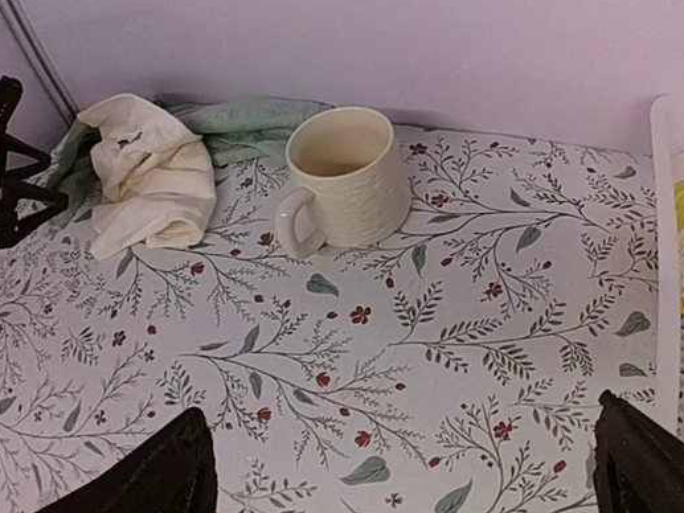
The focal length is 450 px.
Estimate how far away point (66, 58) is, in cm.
57.5
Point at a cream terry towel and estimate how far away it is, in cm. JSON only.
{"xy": [154, 171], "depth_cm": 46.1}
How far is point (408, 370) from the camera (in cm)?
31.5
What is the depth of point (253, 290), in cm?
37.7
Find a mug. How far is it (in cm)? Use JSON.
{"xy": [351, 195], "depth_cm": 34.4}
